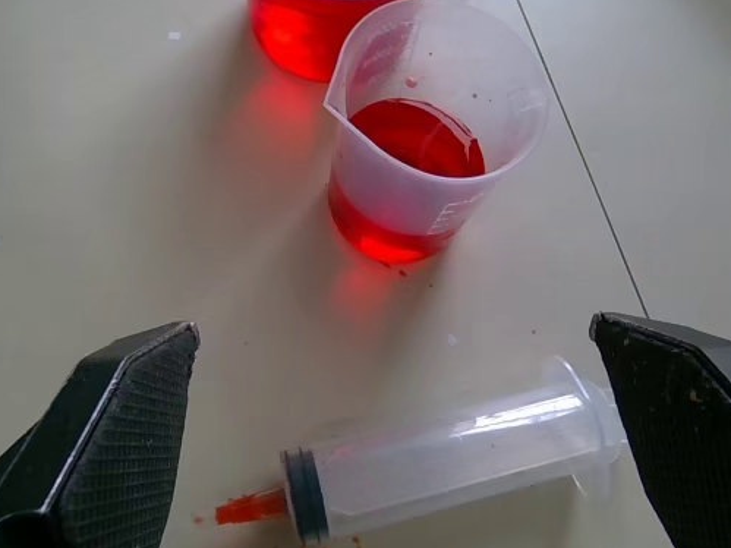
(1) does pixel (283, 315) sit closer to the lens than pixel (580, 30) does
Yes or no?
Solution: yes
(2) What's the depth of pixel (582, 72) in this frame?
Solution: The photo places pixel (582, 72) at a depth of 34.3 centimeters.
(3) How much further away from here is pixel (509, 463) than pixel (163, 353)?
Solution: From the viewpoint, pixel (509, 463) is farther than pixel (163, 353) by approximately 16.4 centimeters.
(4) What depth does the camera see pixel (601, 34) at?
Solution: The range from the camera to pixel (601, 34) is 35.6 centimeters.
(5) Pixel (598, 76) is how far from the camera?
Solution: Pixel (598, 76) appears at a camera distance of 34.4 centimeters.
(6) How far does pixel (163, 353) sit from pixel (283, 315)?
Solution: The direct distance between pixel (283, 315) and pixel (163, 353) works out to 18.1 centimeters.
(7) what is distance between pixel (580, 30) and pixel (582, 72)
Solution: Measured point to point, pixel (580, 30) and pixel (582, 72) are 3.1 centimeters apart.
